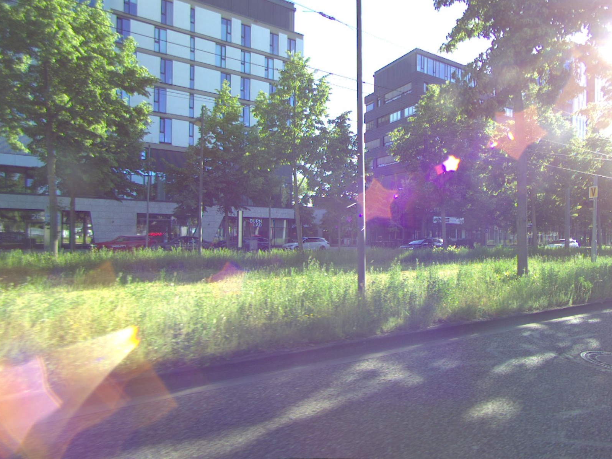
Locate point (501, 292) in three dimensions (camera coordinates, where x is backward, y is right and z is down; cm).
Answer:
(-672, 357, 110)

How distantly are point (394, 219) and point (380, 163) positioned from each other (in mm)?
11756

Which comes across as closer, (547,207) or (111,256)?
(111,256)

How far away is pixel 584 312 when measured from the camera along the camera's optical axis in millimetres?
6830

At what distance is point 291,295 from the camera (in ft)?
20.6

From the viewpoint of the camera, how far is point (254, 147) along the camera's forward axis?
63.9ft

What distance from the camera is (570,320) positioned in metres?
6.23

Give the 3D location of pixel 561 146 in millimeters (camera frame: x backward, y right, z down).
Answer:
(-27034, 18865, -5860)

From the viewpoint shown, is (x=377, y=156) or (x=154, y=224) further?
(x=377, y=156)

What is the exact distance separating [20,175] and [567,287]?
4634cm

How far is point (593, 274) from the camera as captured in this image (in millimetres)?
8426

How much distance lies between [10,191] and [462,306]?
39.1 meters

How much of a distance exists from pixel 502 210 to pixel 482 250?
22625mm

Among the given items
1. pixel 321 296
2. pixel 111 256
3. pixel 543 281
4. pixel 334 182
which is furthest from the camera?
pixel 334 182

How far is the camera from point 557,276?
8.98 m

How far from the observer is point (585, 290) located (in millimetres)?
7600

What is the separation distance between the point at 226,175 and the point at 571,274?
23293 millimetres

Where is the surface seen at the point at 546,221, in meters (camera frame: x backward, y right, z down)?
(-47.43, 31.14, -1.05)

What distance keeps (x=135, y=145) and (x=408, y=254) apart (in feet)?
58.7

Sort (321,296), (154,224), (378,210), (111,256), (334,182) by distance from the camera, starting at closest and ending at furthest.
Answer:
(321,296), (111,256), (334,182), (154,224), (378,210)

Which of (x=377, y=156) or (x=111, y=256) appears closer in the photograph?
(x=111, y=256)

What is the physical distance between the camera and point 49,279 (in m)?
9.22

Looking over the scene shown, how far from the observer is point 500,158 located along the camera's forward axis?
1067 inches
